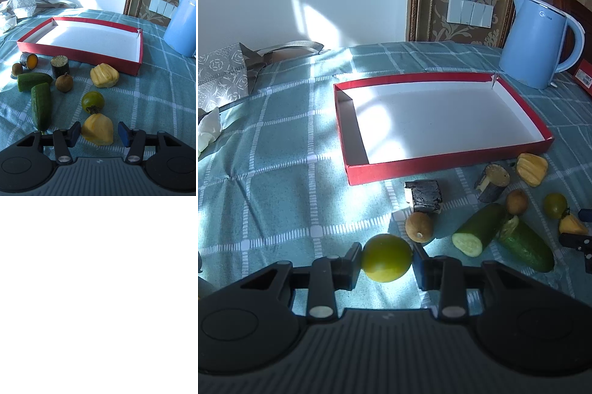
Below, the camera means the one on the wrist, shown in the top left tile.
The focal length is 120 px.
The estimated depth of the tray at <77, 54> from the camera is 0.224 meters.
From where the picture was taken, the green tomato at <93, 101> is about 0.165 meters away.
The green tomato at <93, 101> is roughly 0.034 meters across.
